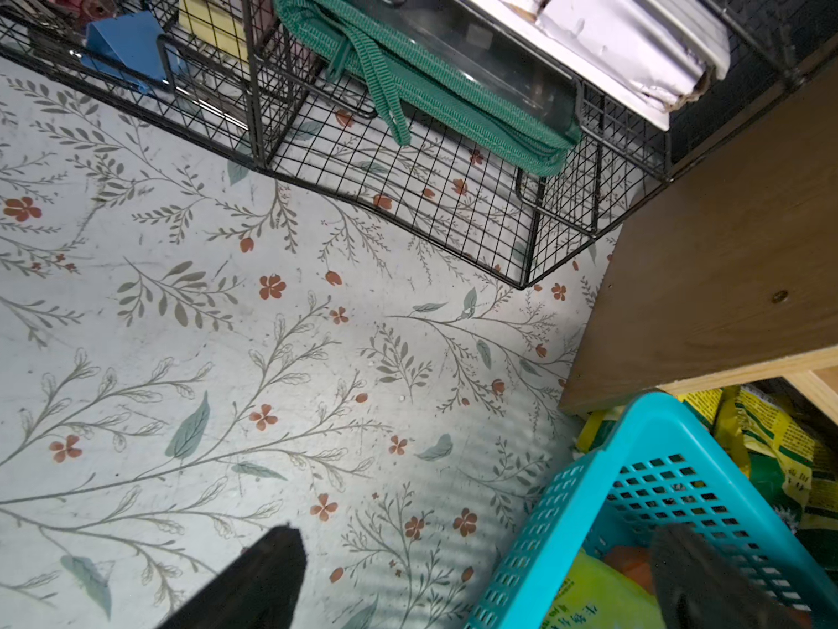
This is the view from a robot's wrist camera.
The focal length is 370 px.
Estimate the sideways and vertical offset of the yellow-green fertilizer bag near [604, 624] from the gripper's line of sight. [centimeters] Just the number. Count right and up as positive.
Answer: [6.8, -12.4]
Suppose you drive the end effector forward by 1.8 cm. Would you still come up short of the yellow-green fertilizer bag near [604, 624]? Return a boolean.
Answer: True
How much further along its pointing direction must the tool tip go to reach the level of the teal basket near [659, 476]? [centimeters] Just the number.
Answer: 11.6
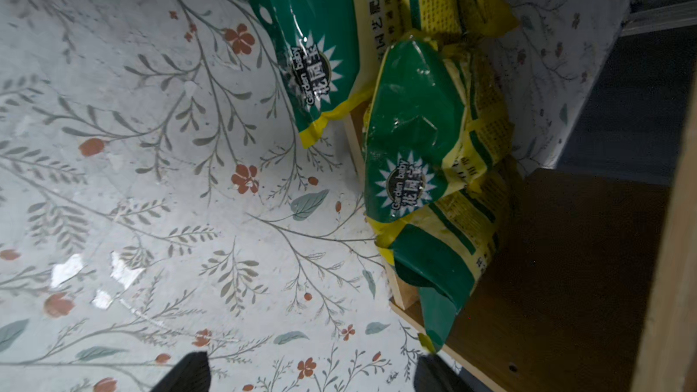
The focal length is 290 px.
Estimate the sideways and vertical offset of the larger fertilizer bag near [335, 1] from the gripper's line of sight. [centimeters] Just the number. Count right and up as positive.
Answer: [0.8, 10.7]
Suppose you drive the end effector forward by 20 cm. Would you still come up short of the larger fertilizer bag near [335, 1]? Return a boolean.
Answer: False
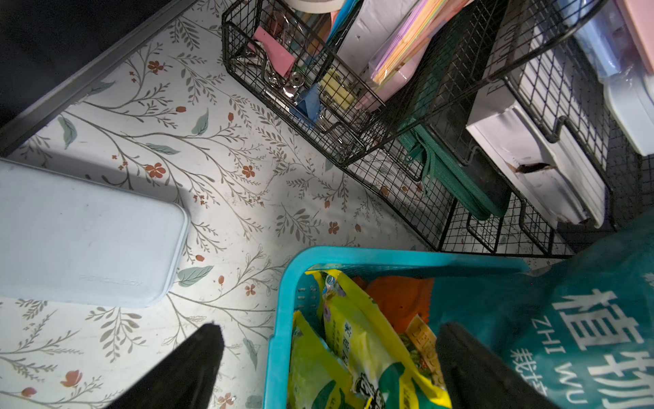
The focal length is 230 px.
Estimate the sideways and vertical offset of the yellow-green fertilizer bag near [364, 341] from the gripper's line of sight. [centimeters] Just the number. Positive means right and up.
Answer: [2.8, -7.4]
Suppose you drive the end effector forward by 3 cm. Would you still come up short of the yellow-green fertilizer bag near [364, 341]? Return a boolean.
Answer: True
